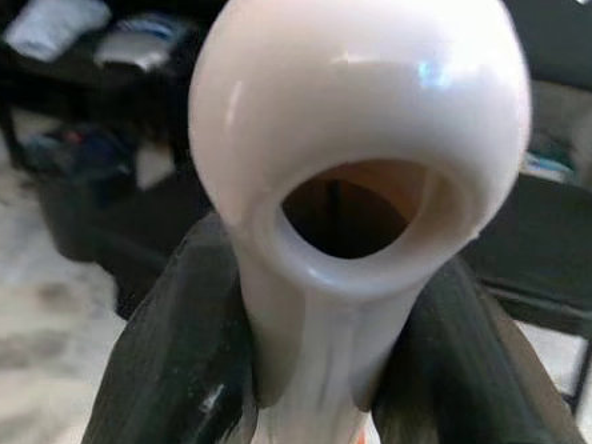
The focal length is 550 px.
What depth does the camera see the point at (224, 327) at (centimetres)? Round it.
7 cm
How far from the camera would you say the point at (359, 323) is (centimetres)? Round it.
6 cm
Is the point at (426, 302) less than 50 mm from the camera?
no
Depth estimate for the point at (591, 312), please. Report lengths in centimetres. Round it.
77 cm
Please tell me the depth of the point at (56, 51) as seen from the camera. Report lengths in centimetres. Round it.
118 cm
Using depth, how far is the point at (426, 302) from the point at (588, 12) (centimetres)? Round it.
98 cm
